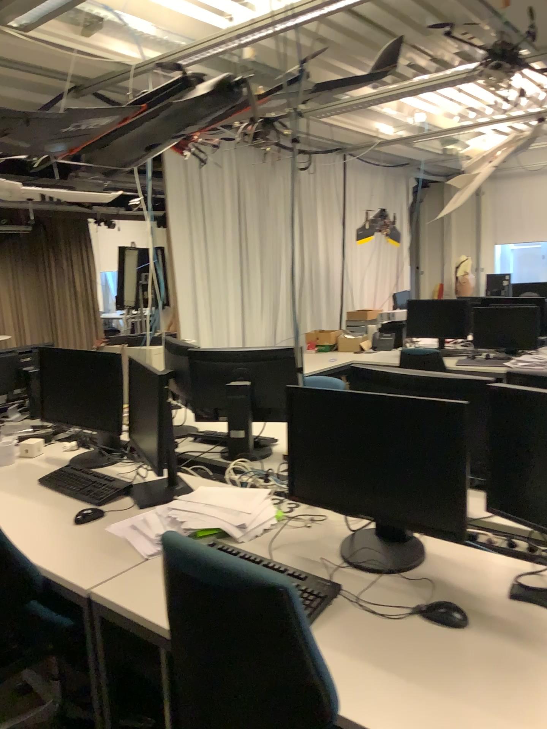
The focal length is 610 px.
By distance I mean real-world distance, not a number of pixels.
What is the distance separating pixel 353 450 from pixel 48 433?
208 cm

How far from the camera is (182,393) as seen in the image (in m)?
2.90

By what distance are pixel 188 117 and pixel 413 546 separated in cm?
150

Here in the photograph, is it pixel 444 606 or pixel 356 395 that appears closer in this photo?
pixel 444 606

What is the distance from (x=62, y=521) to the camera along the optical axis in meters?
2.09

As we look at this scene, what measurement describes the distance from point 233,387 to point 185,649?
1.64 meters

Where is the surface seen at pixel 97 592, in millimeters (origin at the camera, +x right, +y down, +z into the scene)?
(-475, 639, 1639)

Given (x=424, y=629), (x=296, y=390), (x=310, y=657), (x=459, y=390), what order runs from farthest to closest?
1. (x=296, y=390)
2. (x=459, y=390)
3. (x=424, y=629)
4. (x=310, y=657)

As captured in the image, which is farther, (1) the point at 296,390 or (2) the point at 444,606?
(1) the point at 296,390

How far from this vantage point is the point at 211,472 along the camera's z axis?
256 cm

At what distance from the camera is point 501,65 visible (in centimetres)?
246

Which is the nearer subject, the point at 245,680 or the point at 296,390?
the point at 245,680

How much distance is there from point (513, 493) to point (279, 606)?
77cm

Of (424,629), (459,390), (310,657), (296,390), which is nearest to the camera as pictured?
(310,657)

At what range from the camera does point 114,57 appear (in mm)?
3645

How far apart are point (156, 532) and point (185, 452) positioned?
0.82m

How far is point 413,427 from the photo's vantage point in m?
1.61

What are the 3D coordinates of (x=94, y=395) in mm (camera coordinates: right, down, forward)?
(-835, 184, 2836)

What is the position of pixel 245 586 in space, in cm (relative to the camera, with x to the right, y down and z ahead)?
(-5, 40, 106)

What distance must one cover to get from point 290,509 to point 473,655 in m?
0.89

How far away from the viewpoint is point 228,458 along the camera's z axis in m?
2.70

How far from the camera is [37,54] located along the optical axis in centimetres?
340

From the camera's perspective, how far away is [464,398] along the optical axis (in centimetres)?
156
